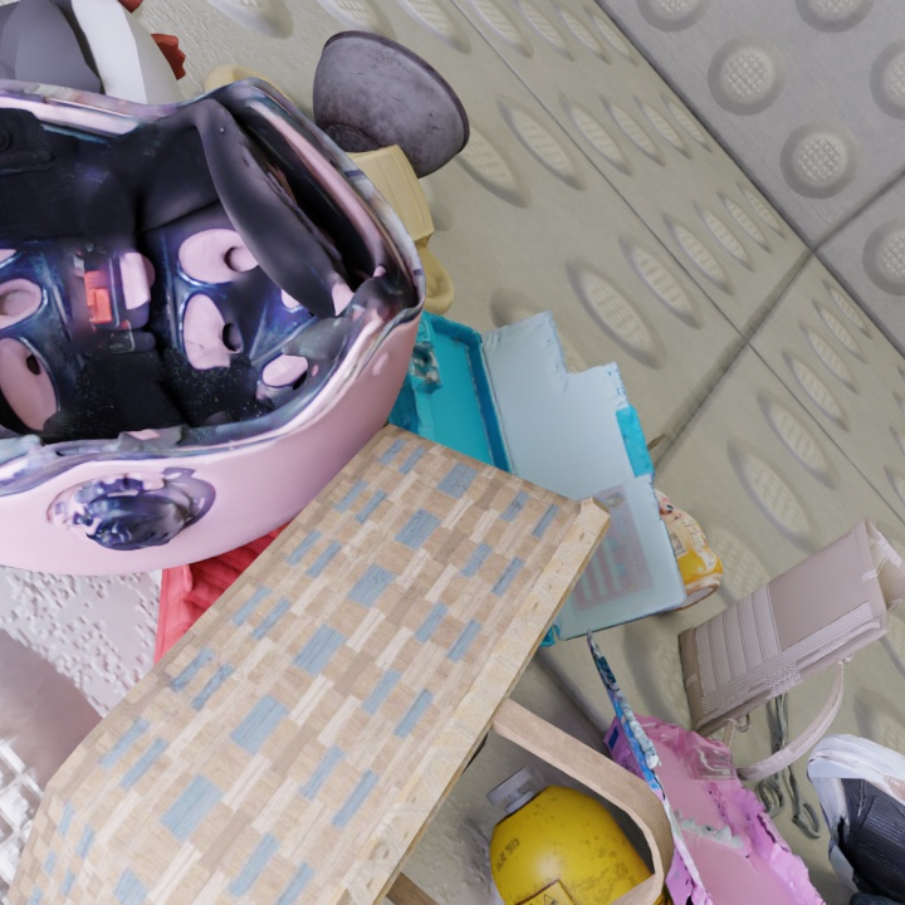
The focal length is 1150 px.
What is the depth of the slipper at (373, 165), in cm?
91.3
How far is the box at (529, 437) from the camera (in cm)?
74.8
